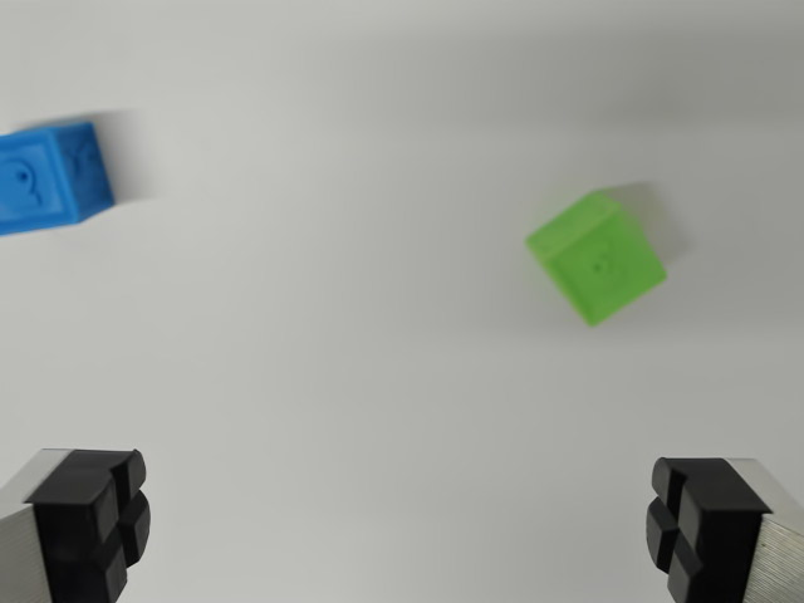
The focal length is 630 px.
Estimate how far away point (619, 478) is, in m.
0.47
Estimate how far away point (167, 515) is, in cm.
47.8
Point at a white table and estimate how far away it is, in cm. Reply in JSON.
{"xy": [352, 327], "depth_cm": 43.3}
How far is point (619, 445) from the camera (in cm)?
46.6
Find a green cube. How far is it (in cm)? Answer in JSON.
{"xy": [596, 255], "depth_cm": 37.0}
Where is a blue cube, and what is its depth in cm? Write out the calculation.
Location: (50, 177)
Edges: (41, 127), (59, 226)
Size in pixels = √((59 − 41)² + (226 − 127)²) = 101 px
Real size ≈ 5.3 cm
Distance from the camera = focal length × real size ÷ size in pixels = 630 × 5.3 ÷ 101 = 33.1 cm
